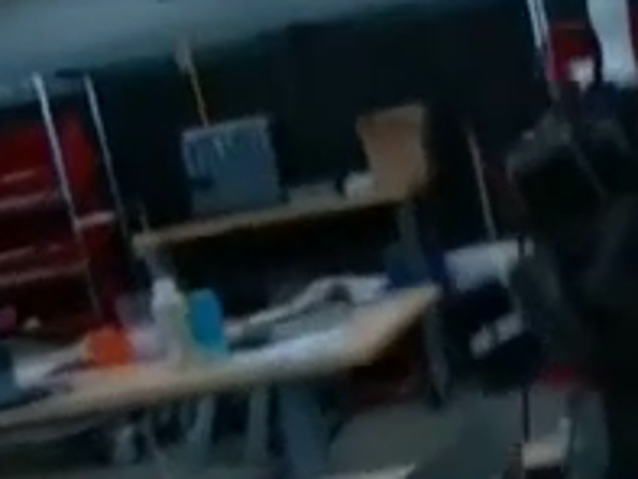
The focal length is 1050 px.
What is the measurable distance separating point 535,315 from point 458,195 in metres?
4.423

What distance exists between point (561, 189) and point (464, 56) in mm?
4430

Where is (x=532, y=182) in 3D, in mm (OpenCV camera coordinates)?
(120, -32, 582)

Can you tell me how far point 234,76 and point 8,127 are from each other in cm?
108.5

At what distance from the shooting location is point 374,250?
4.904 m

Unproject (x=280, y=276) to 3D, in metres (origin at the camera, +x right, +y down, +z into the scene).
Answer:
(-0.151, 0.173, 4.980)

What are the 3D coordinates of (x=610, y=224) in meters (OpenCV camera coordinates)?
(0.158, -0.008, 0.553)

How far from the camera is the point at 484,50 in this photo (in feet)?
15.997

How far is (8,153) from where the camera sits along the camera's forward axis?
5.361 meters

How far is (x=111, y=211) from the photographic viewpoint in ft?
17.315

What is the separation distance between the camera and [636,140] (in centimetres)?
60.4

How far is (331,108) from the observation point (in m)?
5.046

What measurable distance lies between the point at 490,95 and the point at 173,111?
1.483 meters

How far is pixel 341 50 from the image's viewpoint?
16.468ft

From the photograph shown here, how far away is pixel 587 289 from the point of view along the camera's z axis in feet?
1.768

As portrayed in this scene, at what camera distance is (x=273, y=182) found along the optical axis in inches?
193.70
